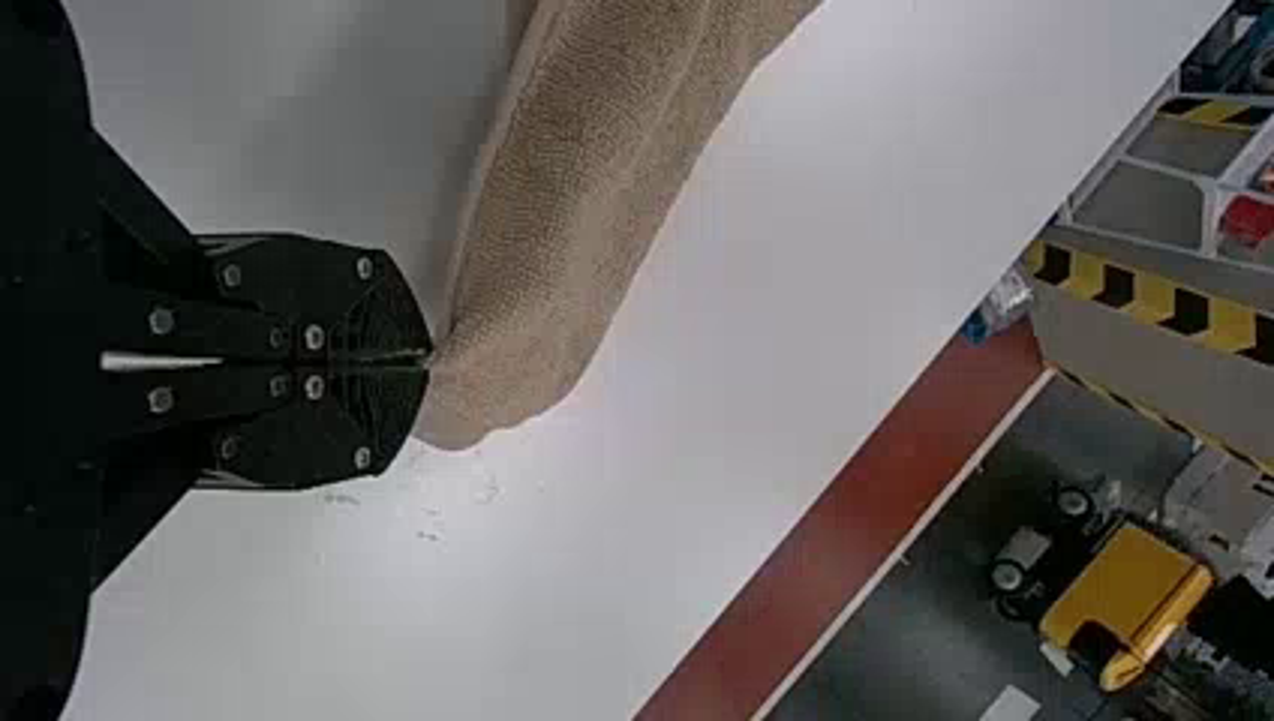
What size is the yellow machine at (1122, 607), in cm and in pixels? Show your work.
Actual span ≈ 69.2 cm
Edge pixels: (1083, 655), (1174, 547)
Apparent span = √((1174 - 1083)² + (655 - 547)²) = 141 px
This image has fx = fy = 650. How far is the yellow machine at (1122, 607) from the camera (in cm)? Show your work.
Depth = focal length × actual span / apparent span = 650 × 69.2 / 141 = 319.0 cm
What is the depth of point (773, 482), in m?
0.45
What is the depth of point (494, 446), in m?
0.31
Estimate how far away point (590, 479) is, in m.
0.35
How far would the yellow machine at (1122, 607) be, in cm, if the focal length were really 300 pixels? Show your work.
Depth = focal length × actual span / apparent span = 300 × 69.2 / 141 = 147.2 cm
